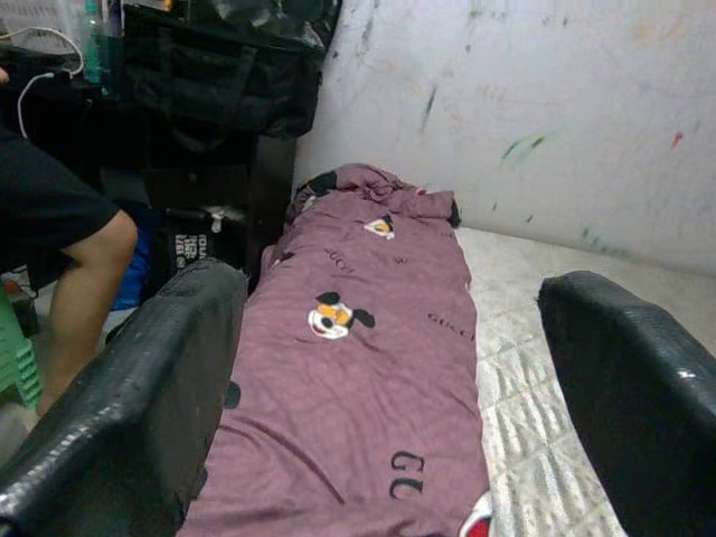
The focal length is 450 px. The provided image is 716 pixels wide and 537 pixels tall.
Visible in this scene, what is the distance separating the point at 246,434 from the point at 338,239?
61.5 cm

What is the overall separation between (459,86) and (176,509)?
1.401 m

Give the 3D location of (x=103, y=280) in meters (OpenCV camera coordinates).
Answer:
(-0.507, 0.033, 0.908)

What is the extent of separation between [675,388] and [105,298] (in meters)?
1.025

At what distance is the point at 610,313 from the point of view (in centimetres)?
7.7

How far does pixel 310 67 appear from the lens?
1.049 metres

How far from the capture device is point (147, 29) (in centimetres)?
98.3

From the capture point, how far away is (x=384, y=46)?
1302mm

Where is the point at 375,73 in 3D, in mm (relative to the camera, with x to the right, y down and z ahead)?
(52, -557, 1332)

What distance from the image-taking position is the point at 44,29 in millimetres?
1186

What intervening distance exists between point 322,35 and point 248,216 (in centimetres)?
55.9

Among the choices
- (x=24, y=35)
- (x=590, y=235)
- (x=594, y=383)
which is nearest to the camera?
(x=594, y=383)

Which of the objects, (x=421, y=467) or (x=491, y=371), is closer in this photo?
(x=421, y=467)

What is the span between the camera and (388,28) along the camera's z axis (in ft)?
4.207

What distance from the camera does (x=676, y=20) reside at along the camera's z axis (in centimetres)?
119.3

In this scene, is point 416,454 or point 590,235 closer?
point 416,454

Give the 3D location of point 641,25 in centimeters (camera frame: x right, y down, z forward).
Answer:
(75.2, -63.1, 120.6)

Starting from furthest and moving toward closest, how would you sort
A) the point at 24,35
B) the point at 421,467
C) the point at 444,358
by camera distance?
the point at 24,35, the point at 444,358, the point at 421,467

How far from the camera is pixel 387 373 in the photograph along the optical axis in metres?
0.680

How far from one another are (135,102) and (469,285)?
86.1 centimetres

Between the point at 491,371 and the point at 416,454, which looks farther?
the point at 491,371

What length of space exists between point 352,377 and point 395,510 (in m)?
0.246

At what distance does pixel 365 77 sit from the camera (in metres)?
1.340
